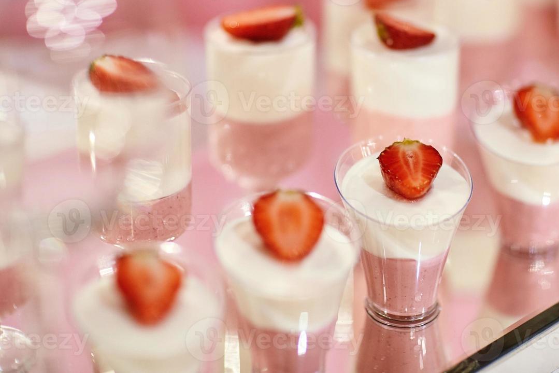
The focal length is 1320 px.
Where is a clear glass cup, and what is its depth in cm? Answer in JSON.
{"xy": [402, 242], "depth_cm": 44.7}
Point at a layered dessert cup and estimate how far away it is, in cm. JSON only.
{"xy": [135, 147], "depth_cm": 49.1}
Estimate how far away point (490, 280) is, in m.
0.50
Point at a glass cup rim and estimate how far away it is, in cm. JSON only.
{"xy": [399, 138], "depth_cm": 49.8}
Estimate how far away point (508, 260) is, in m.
0.51
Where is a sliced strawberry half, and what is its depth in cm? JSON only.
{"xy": [263, 23], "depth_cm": 55.1}
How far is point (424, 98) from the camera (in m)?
0.56
